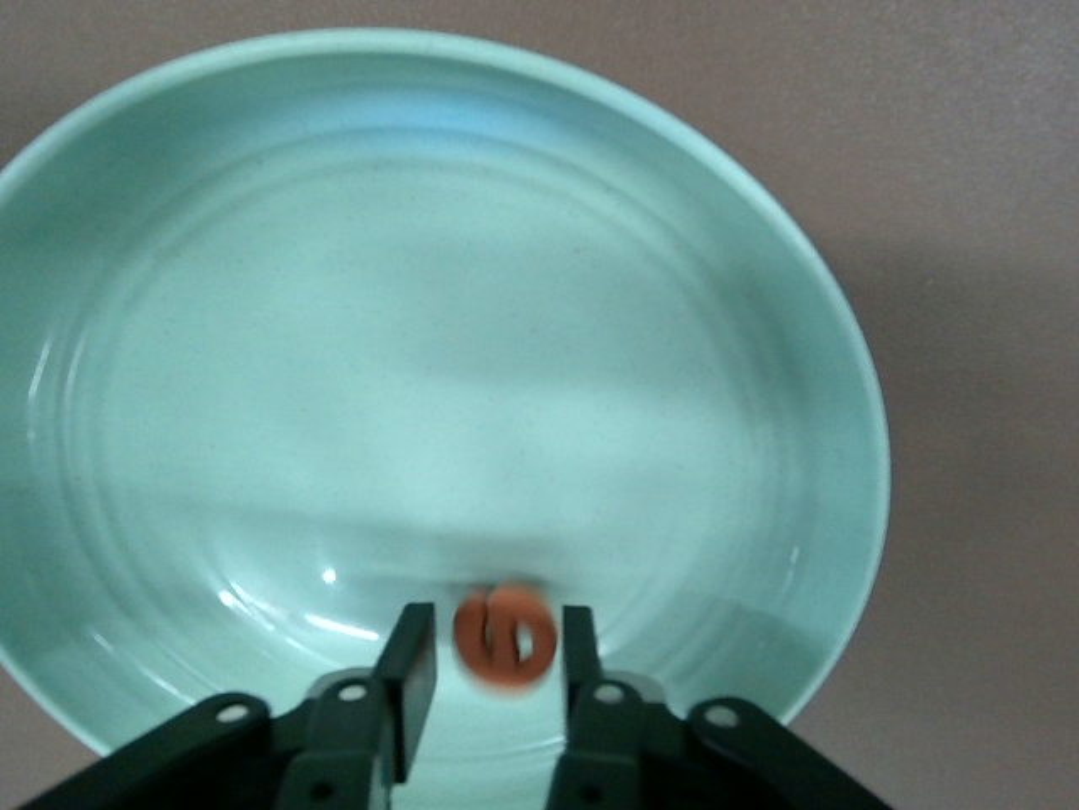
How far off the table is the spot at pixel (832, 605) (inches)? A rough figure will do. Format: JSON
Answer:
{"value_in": 1}
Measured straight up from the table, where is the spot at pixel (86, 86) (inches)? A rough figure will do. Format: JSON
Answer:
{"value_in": 0}
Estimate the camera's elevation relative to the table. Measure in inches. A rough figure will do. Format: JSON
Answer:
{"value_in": 5}
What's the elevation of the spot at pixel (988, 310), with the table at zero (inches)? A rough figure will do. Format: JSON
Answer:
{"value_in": 0}
